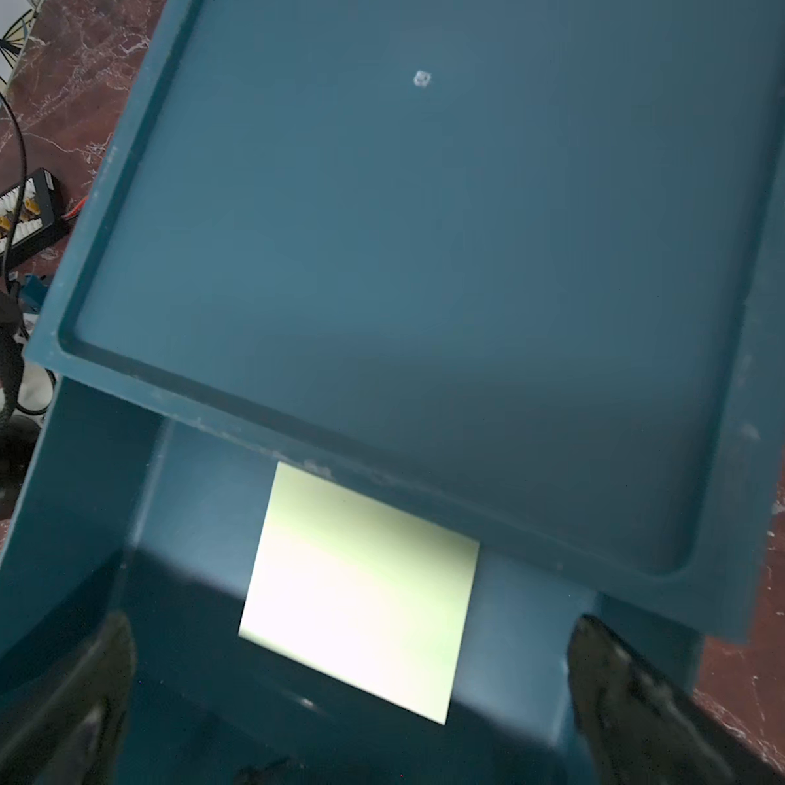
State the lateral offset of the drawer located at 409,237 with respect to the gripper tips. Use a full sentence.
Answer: Measured sideways from the fingers, the position of the drawer located at 409,237 is 15 mm to the right.
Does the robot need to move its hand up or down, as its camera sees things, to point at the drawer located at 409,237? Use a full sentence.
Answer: For the fingers to point right at the drawer located at 409,237, the wrist-cam view says move up.
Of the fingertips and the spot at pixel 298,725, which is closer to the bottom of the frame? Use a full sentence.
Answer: The spot at pixel 298,725 is closer to the bottom edge than the fingertips.
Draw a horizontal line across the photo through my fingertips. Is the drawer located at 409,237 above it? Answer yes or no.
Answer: Yes.
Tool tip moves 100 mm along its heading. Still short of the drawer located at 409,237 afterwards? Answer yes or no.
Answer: no
